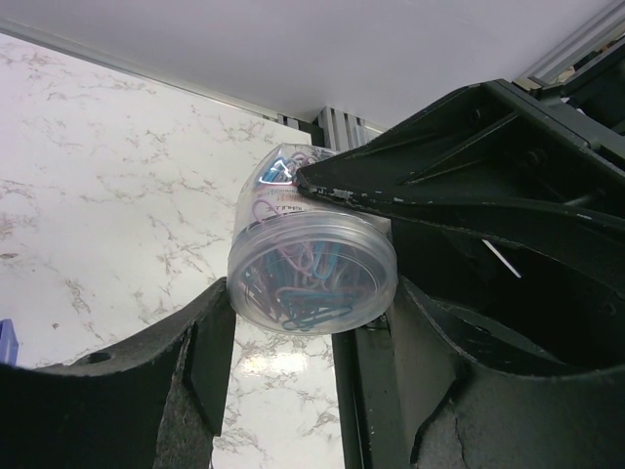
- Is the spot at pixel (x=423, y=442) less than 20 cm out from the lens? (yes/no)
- Yes
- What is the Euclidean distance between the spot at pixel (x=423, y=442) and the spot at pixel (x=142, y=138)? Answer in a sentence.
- The estimated distance from the spot at pixel (x=142, y=138) to the spot at pixel (x=423, y=442) is 49.7 cm.
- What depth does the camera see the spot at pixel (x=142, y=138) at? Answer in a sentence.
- Seen from the camera, the spot at pixel (x=142, y=138) lies at a depth of 48.6 cm.
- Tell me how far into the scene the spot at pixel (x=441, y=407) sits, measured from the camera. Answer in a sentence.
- Along the camera's viewing axis, the spot at pixel (x=441, y=407) is 8.1 cm out.
